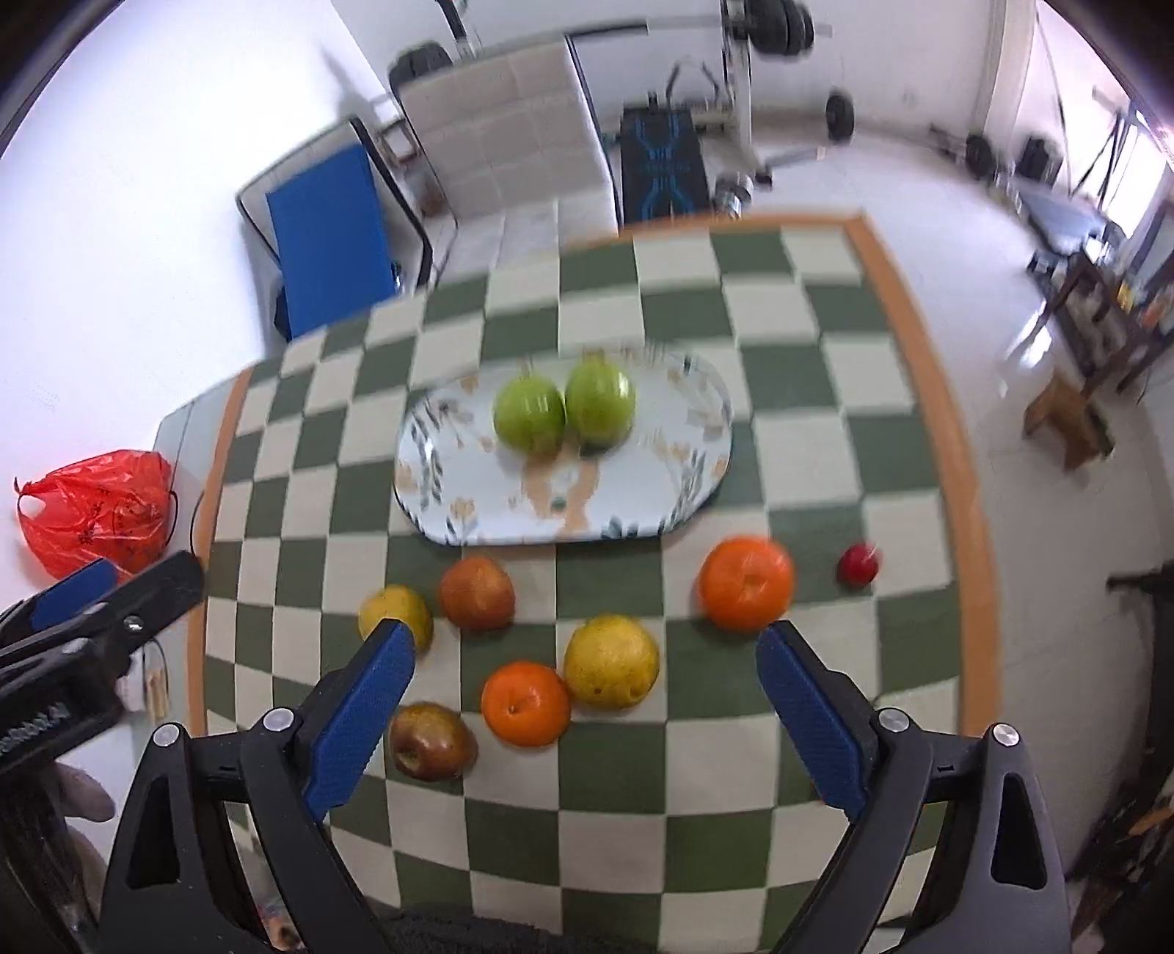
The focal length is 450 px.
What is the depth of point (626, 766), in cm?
28.1
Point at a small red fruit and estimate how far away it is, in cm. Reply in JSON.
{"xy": [858, 563], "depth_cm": 26.7}
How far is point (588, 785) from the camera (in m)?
0.282
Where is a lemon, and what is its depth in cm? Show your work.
Location: (611, 663)
Endpoints: (562, 663), (660, 663)
Apparent size = 660 - 562 = 98 px
Physical size ≈ 6.1 cm
Distance = focal length × physical size / apparent size = 450 × 6.1 / 98 = 28.0 cm
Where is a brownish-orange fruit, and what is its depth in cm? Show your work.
Location: (477, 591)
Endpoints: (468, 556), (482, 631)
Apparent size = √((482 - 468)² + (631 - 556)²) = 76 px
Physical size ≈ 5.3 cm
Distance = focal length × physical size / apparent size = 450 × 5.3 / 76 = 31.4 cm
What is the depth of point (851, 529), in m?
0.294
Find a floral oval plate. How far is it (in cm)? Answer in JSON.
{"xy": [442, 498], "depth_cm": 36.6}
